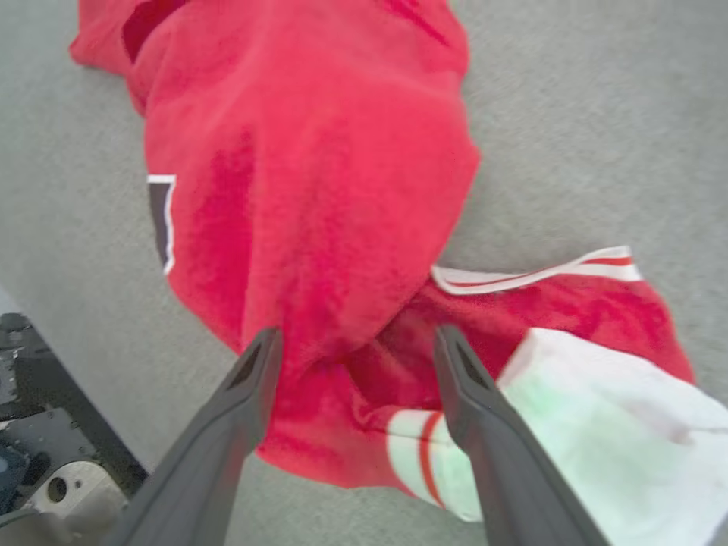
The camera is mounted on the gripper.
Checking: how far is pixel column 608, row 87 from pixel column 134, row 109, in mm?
About 249 mm, straight-line.
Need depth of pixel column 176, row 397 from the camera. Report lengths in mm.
It's about 185 mm away.
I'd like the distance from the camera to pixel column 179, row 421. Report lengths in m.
0.18 m or so.
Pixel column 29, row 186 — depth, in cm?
21 cm.
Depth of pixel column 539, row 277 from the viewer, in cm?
Maybe 15 cm.
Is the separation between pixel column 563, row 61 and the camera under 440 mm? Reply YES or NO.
YES
